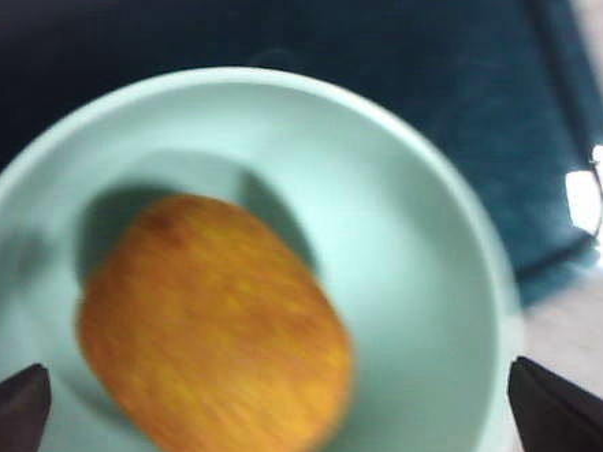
The distance of the rounded orange-brown fruit @ (213, 337) from the spot at (238, 243) is about 2.4 cm.
The distance from the camera to the rounded orange-brown fruit @ (213, 337) is 14.0 cm.
The real-world distance between the spot at (279, 176) and the spot at (302, 58) is approximately 3.8 cm.
The spot at (386, 358) sits 17.6 cm from the camera.
Straight-line distance, the spot at (450, 316) to the spot at (386, 358): 2.8 cm.
Checking the spot at (216, 283) against the spot at (555, 122), the farther from the camera turns out to be the spot at (555, 122).
In terms of distance to the camera, between the spot at (302, 58) and the spot at (450, 316) the larger belongs to the spot at (302, 58).
